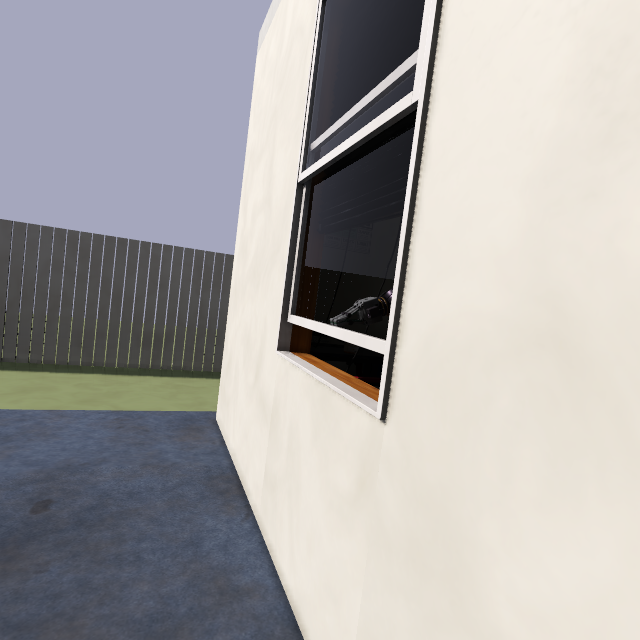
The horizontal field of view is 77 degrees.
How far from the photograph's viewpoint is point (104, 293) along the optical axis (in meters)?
5.84

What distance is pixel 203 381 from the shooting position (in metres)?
5.78

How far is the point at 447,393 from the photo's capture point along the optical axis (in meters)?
0.71

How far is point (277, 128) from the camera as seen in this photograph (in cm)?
208.4

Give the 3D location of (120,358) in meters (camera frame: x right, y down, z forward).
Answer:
(-2.963, 0.572, 6.004)

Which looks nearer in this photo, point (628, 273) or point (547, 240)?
point (628, 273)

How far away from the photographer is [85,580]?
129.5 centimetres

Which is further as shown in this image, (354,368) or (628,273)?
(354,368)

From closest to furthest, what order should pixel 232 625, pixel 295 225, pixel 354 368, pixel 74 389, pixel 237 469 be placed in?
1. pixel 232 625
2. pixel 295 225
3. pixel 237 469
4. pixel 354 368
5. pixel 74 389

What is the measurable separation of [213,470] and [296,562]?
101.9 cm

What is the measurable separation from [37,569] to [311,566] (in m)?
0.91

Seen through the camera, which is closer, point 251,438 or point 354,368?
point 251,438

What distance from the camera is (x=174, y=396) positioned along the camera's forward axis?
15.945 feet

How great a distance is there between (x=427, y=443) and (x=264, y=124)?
2219 millimetres

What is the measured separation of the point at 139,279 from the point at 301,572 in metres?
5.60

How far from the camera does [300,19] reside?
1.87m

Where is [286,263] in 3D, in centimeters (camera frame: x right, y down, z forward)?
(-13.7, -23.1, 165.1)

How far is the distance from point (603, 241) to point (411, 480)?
20.81 inches

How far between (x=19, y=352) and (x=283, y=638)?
5.95 meters

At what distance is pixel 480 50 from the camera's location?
2.356 feet

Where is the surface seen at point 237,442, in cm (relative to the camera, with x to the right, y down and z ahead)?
(-46.0, 68.2, 225.2)

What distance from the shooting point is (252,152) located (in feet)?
8.76

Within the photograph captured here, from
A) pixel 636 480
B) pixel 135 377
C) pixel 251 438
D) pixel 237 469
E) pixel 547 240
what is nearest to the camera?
pixel 636 480
